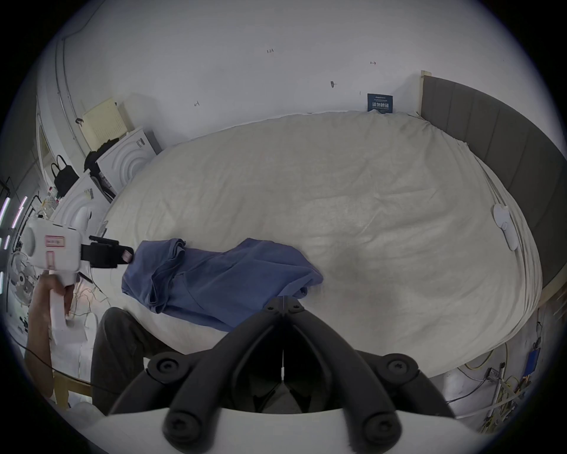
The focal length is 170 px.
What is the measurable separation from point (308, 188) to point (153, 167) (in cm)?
112.2

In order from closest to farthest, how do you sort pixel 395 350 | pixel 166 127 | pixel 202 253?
pixel 395 350, pixel 202 253, pixel 166 127

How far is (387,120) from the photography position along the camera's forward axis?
616 mm

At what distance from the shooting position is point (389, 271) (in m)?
0.227

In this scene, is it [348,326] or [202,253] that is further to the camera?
[202,253]

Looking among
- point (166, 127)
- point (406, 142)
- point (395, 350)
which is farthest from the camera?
point (166, 127)

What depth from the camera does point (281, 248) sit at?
273mm

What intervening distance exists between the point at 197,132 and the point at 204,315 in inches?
56.39

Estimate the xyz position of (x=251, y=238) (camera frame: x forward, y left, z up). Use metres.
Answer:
(0.311, 0.060, -0.021)

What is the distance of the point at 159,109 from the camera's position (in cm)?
95.8

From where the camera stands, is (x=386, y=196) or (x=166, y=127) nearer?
(x=386, y=196)

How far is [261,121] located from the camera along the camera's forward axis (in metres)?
0.895

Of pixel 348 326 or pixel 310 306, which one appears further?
pixel 310 306

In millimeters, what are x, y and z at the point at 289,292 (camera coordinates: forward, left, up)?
(214, -8, -88)

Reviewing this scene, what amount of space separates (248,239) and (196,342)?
0.695 ft

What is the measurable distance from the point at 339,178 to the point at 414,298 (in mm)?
303

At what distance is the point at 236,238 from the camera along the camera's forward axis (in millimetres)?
331

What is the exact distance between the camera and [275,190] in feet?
1.306

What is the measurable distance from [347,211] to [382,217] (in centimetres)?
7.2

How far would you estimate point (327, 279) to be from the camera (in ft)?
0.805

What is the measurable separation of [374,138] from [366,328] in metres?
0.587

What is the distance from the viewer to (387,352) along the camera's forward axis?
0.156 m

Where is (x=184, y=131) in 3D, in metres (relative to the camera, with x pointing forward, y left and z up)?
(1.139, 0.862, 0.836)
